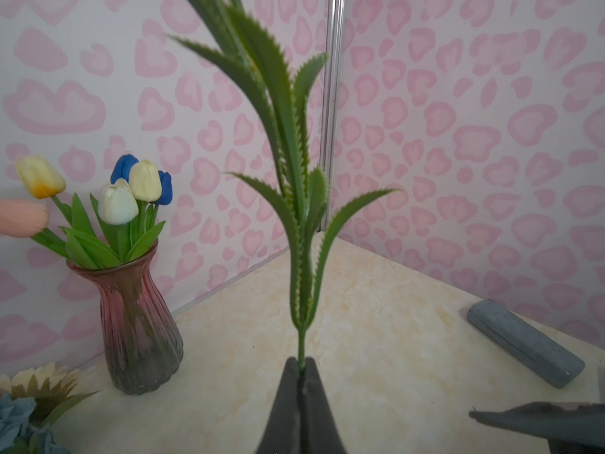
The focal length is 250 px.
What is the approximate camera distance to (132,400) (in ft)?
1.23

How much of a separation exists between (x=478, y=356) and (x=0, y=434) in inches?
25.58

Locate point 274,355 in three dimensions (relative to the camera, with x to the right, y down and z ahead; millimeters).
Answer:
(-50, 212, 448)

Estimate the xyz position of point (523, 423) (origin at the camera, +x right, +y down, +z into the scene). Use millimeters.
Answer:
(130, 107, 150)

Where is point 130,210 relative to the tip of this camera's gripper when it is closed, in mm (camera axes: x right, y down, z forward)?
(-186, -68, 181)

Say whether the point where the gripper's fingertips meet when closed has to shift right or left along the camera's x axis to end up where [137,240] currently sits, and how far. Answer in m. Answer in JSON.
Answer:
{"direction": "left", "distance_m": 0.207}

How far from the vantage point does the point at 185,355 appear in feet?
1.45

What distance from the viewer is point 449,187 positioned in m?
0.63

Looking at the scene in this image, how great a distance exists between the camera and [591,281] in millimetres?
523

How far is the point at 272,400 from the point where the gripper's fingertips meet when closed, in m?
0.35

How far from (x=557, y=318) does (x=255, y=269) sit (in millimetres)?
704

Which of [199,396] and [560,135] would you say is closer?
[199,396]

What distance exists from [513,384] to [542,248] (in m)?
0.30

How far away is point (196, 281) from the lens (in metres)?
0.57

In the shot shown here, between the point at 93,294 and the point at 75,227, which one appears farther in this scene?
the point at 93,294

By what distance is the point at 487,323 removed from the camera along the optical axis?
1.635ft

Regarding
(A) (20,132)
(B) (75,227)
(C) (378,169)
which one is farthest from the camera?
(C) (378,169)

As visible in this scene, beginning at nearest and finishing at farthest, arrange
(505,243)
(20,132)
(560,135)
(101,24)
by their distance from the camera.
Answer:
(20,132)
(101,24)
(560,135)
(505,243)

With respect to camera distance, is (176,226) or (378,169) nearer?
(176,226)

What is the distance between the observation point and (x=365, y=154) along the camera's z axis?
29.31 inches

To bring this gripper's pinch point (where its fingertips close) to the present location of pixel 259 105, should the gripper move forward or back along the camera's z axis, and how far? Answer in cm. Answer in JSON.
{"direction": "back", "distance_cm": 2.4}

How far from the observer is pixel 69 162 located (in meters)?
0.36

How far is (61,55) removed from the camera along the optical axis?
0.32 meters

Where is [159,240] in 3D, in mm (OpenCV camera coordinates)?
(-278, 24, 486)

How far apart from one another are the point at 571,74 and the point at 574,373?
47.5cm

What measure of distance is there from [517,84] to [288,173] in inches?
25.64

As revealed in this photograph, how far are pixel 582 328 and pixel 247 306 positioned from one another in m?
0.72
